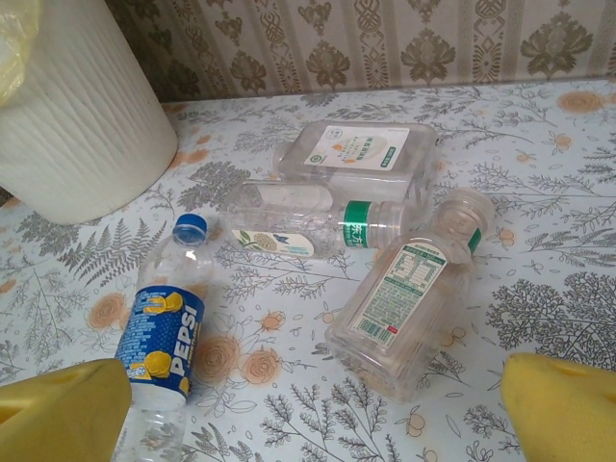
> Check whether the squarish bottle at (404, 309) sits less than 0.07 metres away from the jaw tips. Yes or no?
No
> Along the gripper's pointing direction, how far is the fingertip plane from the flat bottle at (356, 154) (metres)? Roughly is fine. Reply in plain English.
Looking down the gripper's axis, the fingertips are behind the flat bottle at (356, 154) by 0.27 metres.
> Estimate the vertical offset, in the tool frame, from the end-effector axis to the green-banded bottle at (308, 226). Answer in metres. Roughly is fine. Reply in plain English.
For the arm to point straight at the green-banded bottle at (308, 226), its up/down shift in the gripper frame is 0.06 metres down.
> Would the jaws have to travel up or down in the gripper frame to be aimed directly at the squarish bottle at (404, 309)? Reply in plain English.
In the end effector's frame, pointing straight at the squarish bottle at (404, 309) requires the gripper to move down.
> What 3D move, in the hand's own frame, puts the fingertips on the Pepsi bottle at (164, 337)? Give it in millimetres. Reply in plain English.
Measured from the fingertips in the end effector's frame, the Pepsi bottle at (164, 337) lies 104 millimetres left, 109 millimetres down and 140 millimetres forward.
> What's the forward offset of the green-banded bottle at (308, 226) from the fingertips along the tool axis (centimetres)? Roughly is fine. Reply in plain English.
For the fingertips to be even with the green-banded bottle at (308, 226), the arm must advance 21 centimetres.
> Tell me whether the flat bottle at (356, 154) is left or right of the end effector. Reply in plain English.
Relative to the gripper, the flat bottle at (356, 154) is on the right.
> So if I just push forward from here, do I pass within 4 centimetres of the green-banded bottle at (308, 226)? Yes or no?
No
